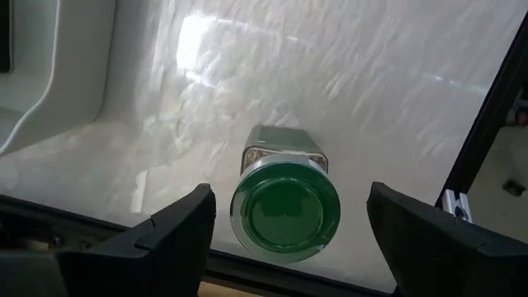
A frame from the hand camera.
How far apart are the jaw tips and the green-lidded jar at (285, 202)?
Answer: 0.6 cm.
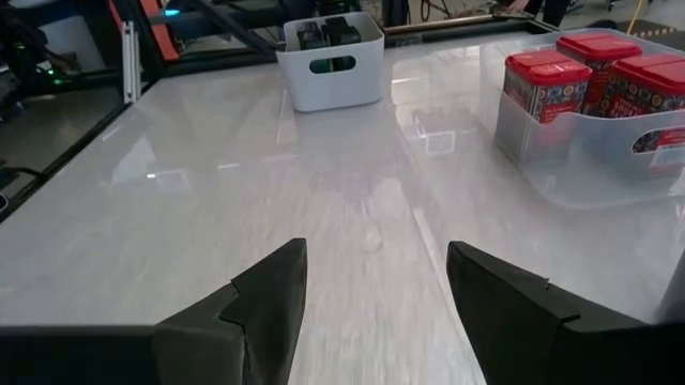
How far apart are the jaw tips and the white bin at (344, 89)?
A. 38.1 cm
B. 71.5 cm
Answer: A. 38.1 cm
